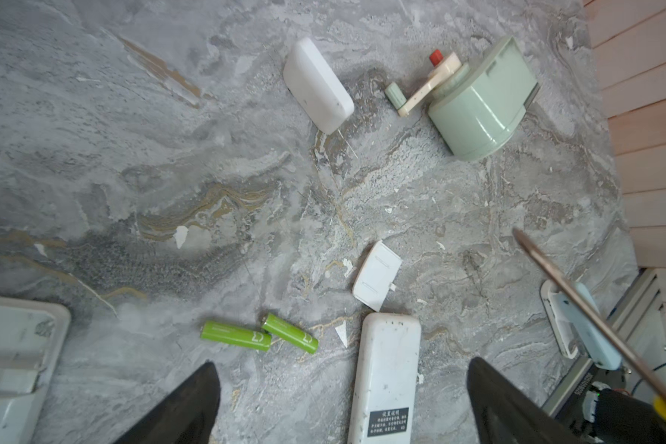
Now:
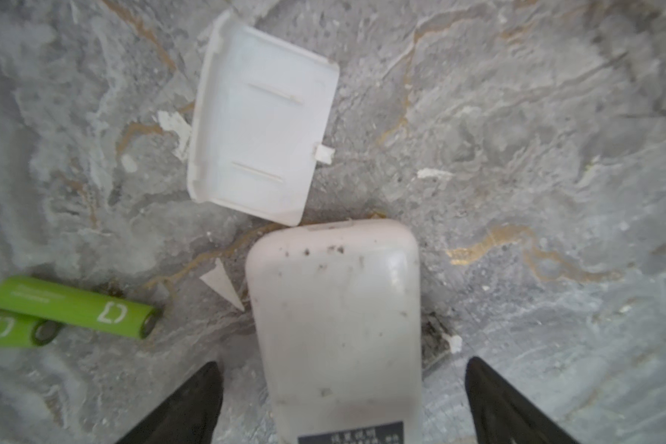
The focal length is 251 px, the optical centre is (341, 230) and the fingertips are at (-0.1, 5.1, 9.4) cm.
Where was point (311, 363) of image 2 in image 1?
[384, 371]
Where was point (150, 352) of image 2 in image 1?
[299, 365]
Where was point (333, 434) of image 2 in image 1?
[383, 411]
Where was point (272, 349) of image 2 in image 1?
[374, 363]
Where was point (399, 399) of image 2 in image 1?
[409, 395]
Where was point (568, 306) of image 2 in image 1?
[459, 366]
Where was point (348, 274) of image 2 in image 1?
[402, 334]
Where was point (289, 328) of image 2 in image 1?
[380, 353]
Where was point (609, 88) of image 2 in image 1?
[468, 284]
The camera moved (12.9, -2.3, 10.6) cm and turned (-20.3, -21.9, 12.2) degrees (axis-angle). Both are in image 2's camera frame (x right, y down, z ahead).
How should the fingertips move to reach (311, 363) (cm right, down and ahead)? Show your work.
Match in image 1: (384, 371)
Lens distortion: small
With the camera's turn undone = (384, 371) rotated by (20.3, 21.9, -12.2) degrees = (505, 260)
Disparity in x = 505 - 311 = 194 px
Pixels from centre = 505 - 341 = 164 px
Depth = (focal length * move right - pixels from centre * move ahead) / disparity = (251 * 12.9 - 164 * 10.6) / 194 = (3237.9 - 1738.4) / 194 = 1499.5 / 194 = 7.7 cm
Right of the camera ~ -0.9 cm
Down from the camera ~ 3.8 cm
Offset = (right, down, depth) - fingertips = (-0.9, 3.8, 7.7) - (-0.1, 5.1, 9.4) = (-0.8, -1.3, -1.7) cm
If I closed now, would that point be between the fingertips? no
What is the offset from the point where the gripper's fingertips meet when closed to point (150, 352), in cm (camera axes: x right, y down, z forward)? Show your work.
Match in image 1: (299, 365)
Lens distortion: small
With the camera's turn undone = (299, 365) rotated by (20.3, 21.9, -12.2) degrees = (414, 262)
Disparity in x = 414 - 150 = 264 px
Pixels from centre = 414 - 341 = 73 px
Depth = (focal length * move right - pixels from centre * move ahead) / disparity = (251 * 12.9 - 73 * 10.6) / 264 = (3237.9 - 773.8) / 264 = 2464.1 / 264 = 9.3 cm
Right of the camera ~ -7.2 cm
Down from the camera ~ 4.3 cm
Offset = (right, down, depth) - fingertips = (-7.2, 4.3, 9.3) - (-0.1, 5.1, 9.4) = (-7.1, -0.8, -0.1) cm
If I closed now, would that point be between the fingertips? no
